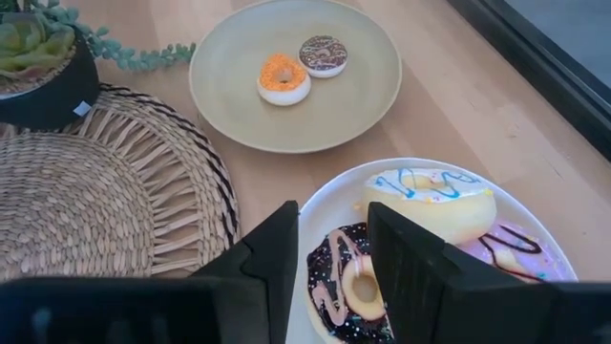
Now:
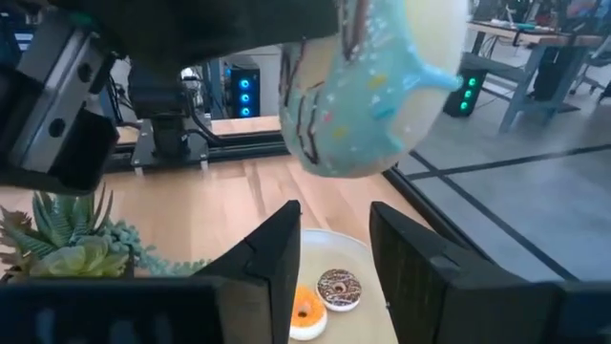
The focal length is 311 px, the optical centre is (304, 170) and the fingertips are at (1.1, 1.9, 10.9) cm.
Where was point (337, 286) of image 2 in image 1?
[320, 53]
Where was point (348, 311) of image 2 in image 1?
[333, 77]
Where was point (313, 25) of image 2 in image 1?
out of view
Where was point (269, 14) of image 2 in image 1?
out of view
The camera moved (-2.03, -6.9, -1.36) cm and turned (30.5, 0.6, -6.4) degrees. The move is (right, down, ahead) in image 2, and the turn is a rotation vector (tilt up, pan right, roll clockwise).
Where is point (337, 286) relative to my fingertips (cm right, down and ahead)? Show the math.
Same point in image 1: (320, 53)
Lens distortion: small
Corrected for the turn = (320, 53) rotated by (-30.5, -0.6, 6.4) degrees = (319, 226)
Shift in y = 226 - 286 = -60 px
Pixels from centre = 226 - 170 = 56 px
Depth = (focal length · move down - pixels from centre · move ahead) / shift = (311 · (-6.9) - 56 · (-1.36)) / (-60) = (-2145.9 - (-76.16)) / (-60) = -2069.74 / (-60) = 34.5 cm
Right of the camera = (x - centre x) · depth / focal length = (337 - 304) · 34.5 / 311 = 3.7 cm
Down from the camera = (y - centre y) · depth / focal length = (286 - 170) · 34.5 / 311 = 12.9 cm
From the fingertips = (right, down, depth) - fingertips = (3.7, 12.9, 34.5) - (1.1, 1.9, 10.9) = (2.6, 11.0, 23.6) cm
Between the fingers? no
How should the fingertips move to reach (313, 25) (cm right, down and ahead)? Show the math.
Same point in image 1: out of view, so can't triangulate
Depth by eye ≈ 10.6 cm
Right of the camera = (x - centre x) · depth / focal length = (313 - 304) · 10.6 / 311 = 0.3 cm
Down from the camera = (y - centre y) · depth / focal length = (25 - 170) · 10.6 / 311 = -4.9 cm
From the fingertips = (right, down, depth) - fingertips = (0.3, -4.9, 10.6) - (1.1, 1.9, 10.9) = (-0.8, -6.8, -0.3) cm
Between the fingers? no
